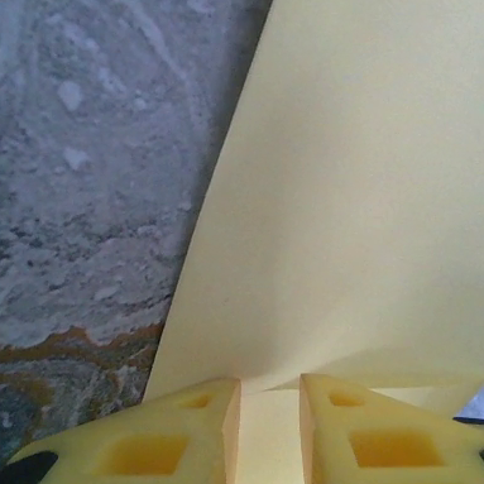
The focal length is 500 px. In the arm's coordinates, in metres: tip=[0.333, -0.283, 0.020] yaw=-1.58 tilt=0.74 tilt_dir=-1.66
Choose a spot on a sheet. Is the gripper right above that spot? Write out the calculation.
Sheet: pixel (378, 164)
Spot straight below the gripper: (254, 392)
Error right in the image ≈ 0.032 m
Error up in the image ≈ 0.039 m
Image right, in the arm's axes = (cos(yaw), sin(yaw)) = (cos(-1.58), sin(-1.58)) = (-0.009, -1.000)
Image up, in the arm's axes = (-sin(yaw), cos(yaw)) = (1.000, -0.009)
Move = error right * image right + error up * image up = 0.032 * (-0.009, -1.000) + 0.039 * (1.000, -0.009) = (0.039, -0.032) m
Target = tip + move = (0.333, -0.283) + (0.039, -0.032) = (0.372, -0.315) m
Length of the move = sqrt(0.039^2 + (-0.032)^2) = 0.050 m
Lined up (within 0.02 m)? 0.050 >= 0.02, so no
